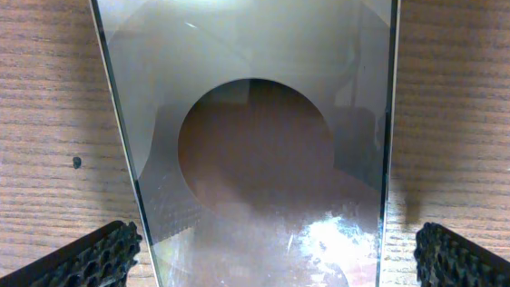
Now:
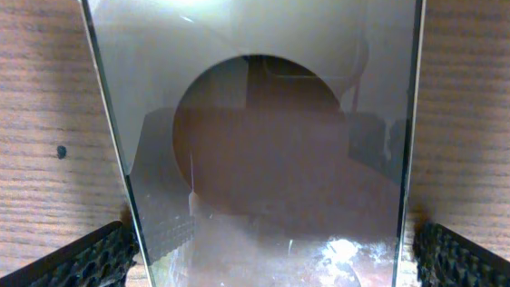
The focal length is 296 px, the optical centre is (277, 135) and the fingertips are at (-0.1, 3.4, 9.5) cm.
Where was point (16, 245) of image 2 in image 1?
[34, 247]
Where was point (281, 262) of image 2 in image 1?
[275, 261]
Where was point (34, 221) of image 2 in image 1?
[51, 224]
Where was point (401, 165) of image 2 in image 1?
[381, 174]
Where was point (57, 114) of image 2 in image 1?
[74, 129]
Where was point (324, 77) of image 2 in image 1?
[313, 96]
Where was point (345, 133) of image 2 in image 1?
[329, 147]
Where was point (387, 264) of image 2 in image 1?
[371, 263]
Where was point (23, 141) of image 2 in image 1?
[42, 152]
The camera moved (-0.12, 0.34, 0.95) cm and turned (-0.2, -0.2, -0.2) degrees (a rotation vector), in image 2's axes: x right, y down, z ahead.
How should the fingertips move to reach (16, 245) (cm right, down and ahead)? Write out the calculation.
Same point in image 1: (34, 247)
Lens distortion: small
Without the rotation = (34, 247) rotated by (0.2, 0.2, 0.2) degrees = (36, 245)
Parallax in x = 36 - 16 = 20 px
Pixels from centre = 36 - 277 = -241 px
Depth = (focal length · move right - pixels from centre · move ahead) / parallax = (296 · (-0.12) - (-241) · 0.95) / 20 = (-35.52 - (-228.95)) / 20 = 193.43 / 20 = 9.7 cm
Right of the camera ≈ -8.7 cm
Down from the camera ≈ 3.7 cm
From the fingertips = (right, down, depth) - fingertips = (-8.7, 3.7, 9.7) - (-0.1, 3.4, 9.5) = (-8.6, 0.3, 0.2) cm
Is that point where the fingertips would close? no
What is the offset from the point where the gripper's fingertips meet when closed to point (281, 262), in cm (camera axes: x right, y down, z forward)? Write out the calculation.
Same point in image 1: (275, 261)
Lens distortion: small
Without the rotation = (275, 261) rotated by (0.2, 0.2, 0.2) degrees = (276, 260)
Parallax in x = 276 - 281 = -5 px, too small to triangulate
Depth by eye ≈ 9.7 cm
Right of the camera = (x - centre x) · depth / focal length = (281 - 277) · 9.7 / 296 = 0.1 cm
Down from the camera = (y - centre y) · depth / focal length = (262 - 135) · 9.7 / 296 = 4.2 cm
From the fingertips = (right, down, depth) - fingertips = (0.1, 4.2, 9.7) - (-0.1, 3.4, 9.5) = (0.2, 0.8, 0.2) cm
Is that point where the fingertips would close? yes
